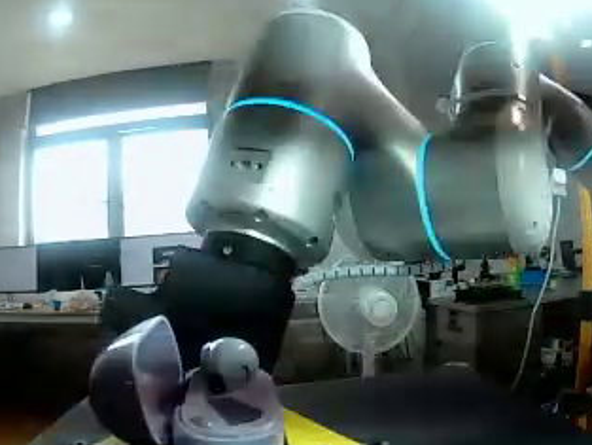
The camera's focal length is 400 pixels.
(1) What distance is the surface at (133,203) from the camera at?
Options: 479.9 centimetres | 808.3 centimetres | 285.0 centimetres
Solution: 285.0 centimetres
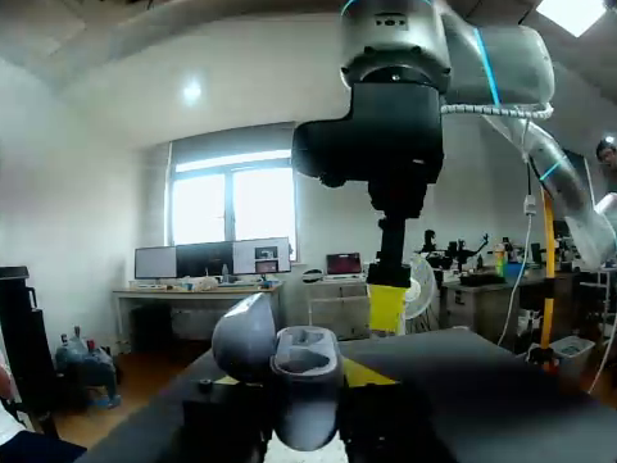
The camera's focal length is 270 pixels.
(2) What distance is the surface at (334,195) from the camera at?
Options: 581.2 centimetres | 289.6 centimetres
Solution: 289.6 centimetres
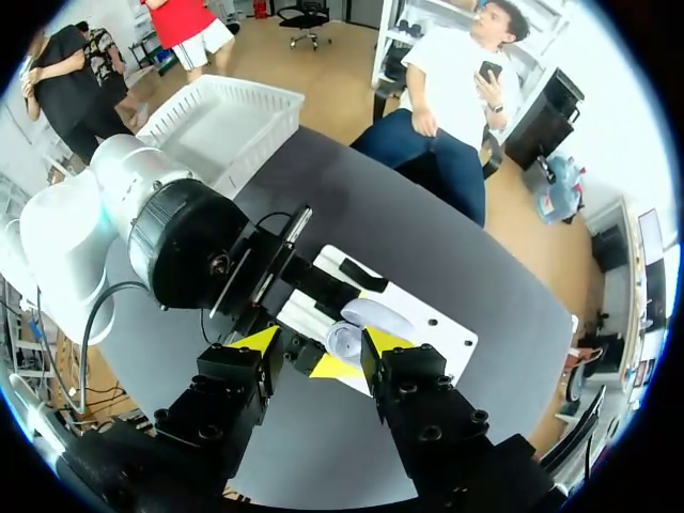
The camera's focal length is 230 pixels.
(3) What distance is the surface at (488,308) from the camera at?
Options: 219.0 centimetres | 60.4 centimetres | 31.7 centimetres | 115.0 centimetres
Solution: 31.7 centimetres
